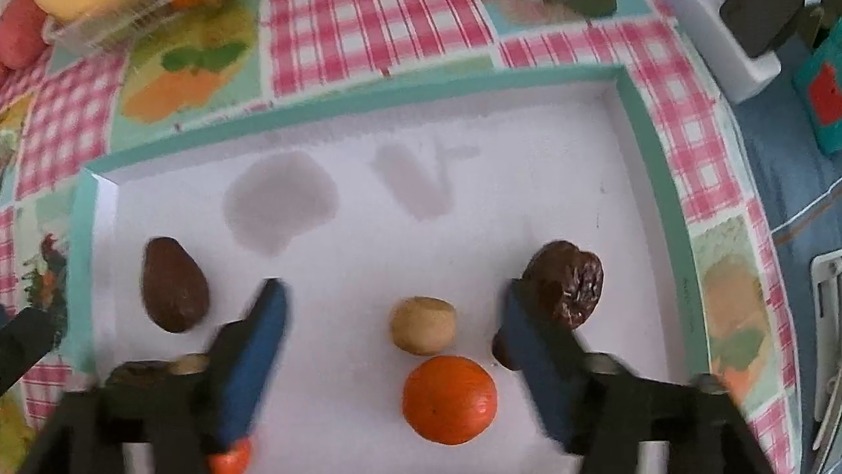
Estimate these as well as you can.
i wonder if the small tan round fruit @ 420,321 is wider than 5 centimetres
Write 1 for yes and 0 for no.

0

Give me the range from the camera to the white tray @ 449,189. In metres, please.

Around 0.179 metres

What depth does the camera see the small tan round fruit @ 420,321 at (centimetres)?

Around 14.2 centimetres

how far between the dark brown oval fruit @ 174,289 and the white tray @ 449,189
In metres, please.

Around 0.130 metres

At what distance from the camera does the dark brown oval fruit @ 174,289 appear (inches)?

Around 5.9 inches

